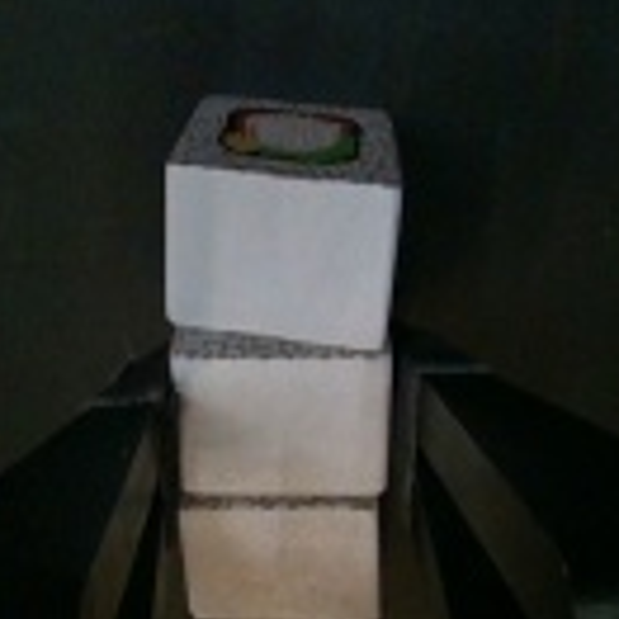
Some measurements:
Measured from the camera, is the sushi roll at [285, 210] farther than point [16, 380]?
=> No.
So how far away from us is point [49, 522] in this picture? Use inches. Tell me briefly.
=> The depth of point [49, 522] is 3.3 inches.
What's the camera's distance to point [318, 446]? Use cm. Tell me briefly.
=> The depth of point [318, 446] is 12.3 centimetres.
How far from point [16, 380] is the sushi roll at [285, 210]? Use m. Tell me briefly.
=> The segment joining the sushi roll at [285, 210] and point [16, 380] has a length of 0.087 metres.
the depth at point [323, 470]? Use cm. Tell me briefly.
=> Relative to the camera, point [323, 470] sits at a depth of 12.4 centimetres.
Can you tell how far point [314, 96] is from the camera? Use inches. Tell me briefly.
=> Seen from the camera, point [314, 96] lies at a depth of 5.6 inches.
